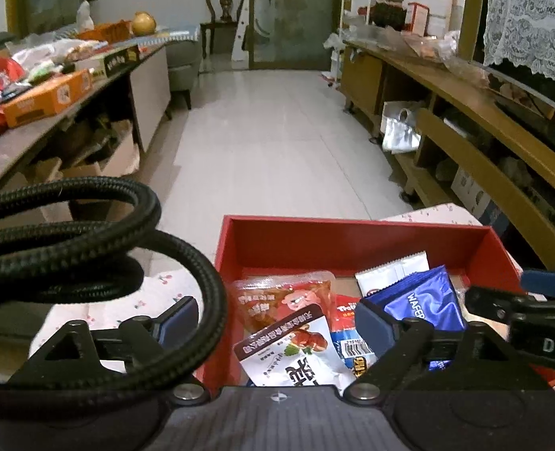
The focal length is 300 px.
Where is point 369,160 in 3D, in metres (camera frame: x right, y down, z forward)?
(0.350, -0.249, 1.077)

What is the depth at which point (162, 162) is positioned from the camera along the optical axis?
1018 millimetres

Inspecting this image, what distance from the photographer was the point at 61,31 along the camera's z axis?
3.783ft

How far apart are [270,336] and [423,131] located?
707mm

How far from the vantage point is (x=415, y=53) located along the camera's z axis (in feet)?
2.71

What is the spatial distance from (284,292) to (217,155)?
0.91 m

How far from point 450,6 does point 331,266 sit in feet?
4.16

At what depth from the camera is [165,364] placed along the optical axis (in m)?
0.06

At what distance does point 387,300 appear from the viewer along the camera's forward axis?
23.2cm

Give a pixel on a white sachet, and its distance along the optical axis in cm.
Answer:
[395, 271], 26.7 cm

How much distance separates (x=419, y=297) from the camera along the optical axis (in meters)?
0.22

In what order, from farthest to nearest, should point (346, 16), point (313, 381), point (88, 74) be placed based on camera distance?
point (346, 16) → point (88, 74) → point (313, 381)

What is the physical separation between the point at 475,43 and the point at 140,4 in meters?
3.46

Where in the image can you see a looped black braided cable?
[100,253]

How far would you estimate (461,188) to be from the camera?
2.223 ft

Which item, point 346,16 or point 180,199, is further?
point 346,16

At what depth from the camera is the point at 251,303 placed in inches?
8.99

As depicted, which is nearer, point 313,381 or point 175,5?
point 313,381

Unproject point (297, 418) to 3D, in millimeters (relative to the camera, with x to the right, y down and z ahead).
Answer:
(4, 39, 51)
